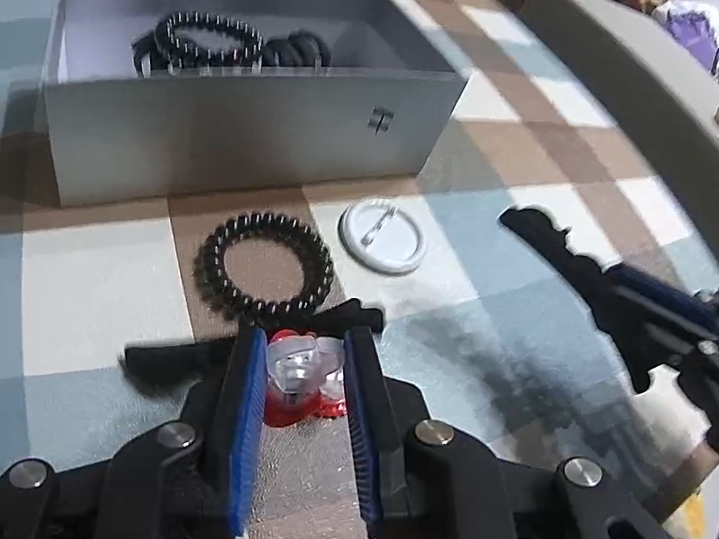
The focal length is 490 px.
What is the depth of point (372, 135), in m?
0.220
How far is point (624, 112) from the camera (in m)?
0.444
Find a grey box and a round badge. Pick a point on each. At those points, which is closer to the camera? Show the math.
Grey box: at (128, 136), depth ≈ 17.4 cm
Round badge: at (380, 233), depth ≈ 22.1 cm
Compare the depths: 17.4 < 22.1
Closer to the camera: grey box
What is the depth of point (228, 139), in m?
0.194
